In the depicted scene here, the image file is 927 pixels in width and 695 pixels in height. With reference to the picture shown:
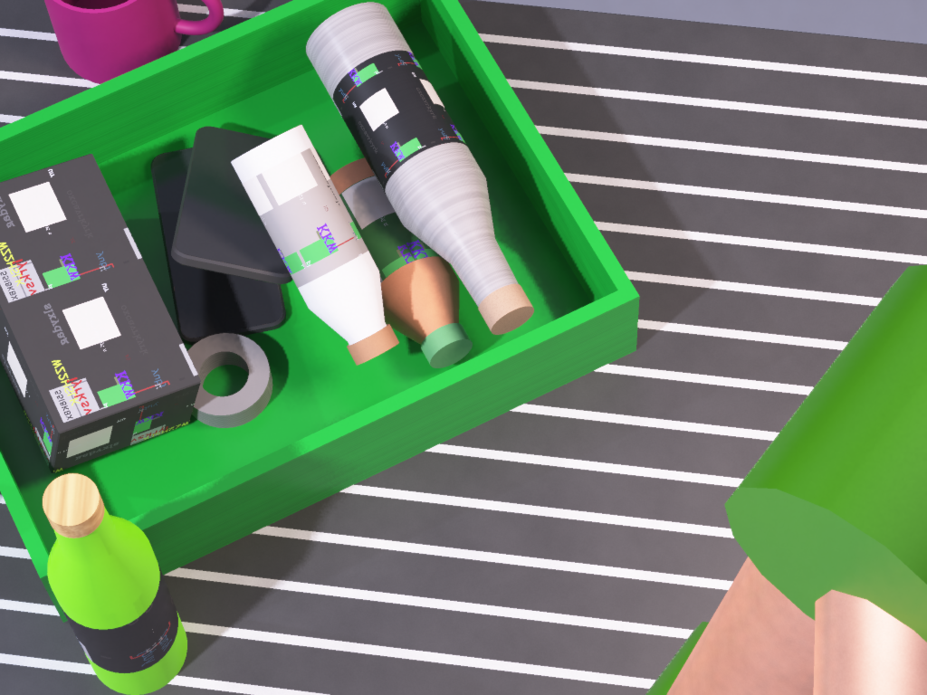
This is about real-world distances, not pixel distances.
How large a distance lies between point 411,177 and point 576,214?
0.11 metres

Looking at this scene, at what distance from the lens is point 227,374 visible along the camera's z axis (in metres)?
1.58

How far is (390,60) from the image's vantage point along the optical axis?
61.17 inches

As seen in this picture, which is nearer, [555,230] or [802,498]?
[802,498]

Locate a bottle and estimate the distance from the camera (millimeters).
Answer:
[111,590], 1351 millimeters

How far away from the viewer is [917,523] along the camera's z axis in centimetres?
84.5

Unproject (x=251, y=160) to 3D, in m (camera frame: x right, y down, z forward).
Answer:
(-0.128, -0.113, 1.485)

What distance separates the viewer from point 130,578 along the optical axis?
4.447ft

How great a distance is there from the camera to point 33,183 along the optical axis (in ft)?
5.03

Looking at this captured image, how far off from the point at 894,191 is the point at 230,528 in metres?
0.49

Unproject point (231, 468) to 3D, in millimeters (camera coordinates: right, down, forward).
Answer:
(-146, 76, 1547)

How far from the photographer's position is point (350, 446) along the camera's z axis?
1.49 m

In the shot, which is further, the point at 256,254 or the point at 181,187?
the point at 181,187

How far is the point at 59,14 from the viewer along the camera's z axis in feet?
5.32

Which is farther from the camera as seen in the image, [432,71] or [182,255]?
[432,71]

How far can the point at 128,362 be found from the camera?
4.907 ft

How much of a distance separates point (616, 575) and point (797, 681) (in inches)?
17.98

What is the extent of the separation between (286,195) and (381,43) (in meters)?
0.14
